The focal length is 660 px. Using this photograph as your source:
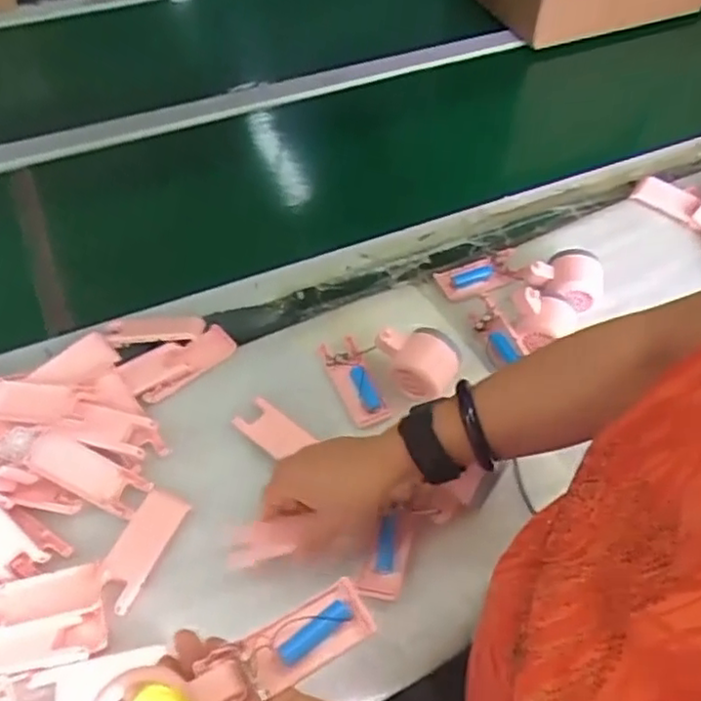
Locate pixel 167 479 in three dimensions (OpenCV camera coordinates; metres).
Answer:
(-0.167, 0.118, 0.603)

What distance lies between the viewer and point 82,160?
2.872ft

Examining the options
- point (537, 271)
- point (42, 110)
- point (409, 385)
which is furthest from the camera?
point (42, 110)

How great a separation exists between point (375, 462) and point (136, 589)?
23.7 cm

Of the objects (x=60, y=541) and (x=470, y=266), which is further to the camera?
(x=470, y=266)

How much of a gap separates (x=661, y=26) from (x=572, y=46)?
0.189 m

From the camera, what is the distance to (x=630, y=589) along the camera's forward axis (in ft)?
0.934

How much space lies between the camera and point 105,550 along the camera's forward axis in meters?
0.568

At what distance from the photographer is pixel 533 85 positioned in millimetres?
1184

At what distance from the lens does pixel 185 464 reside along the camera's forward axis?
613 millimetres

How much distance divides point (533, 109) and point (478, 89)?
157 mm

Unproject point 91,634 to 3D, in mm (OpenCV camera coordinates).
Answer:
(-204, 223, 521)

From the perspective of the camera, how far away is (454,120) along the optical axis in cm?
120.7

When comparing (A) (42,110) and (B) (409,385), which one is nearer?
(B) (409,385)

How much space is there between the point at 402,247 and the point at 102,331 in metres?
0.351

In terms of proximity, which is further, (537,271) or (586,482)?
(537,271)

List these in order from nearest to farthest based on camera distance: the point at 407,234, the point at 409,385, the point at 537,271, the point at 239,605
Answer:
1. the point at 239,605
2. the point at 409,385
3. the point at 537,271
4. the point at 407,234

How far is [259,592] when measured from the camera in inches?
21.52

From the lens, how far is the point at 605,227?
0.826 m

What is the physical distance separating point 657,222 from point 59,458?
732 millimetres

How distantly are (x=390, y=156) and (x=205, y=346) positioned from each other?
67.8cm

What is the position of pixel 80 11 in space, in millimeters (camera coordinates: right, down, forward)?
(-441, -554, 1087)

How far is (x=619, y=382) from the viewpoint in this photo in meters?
0.427
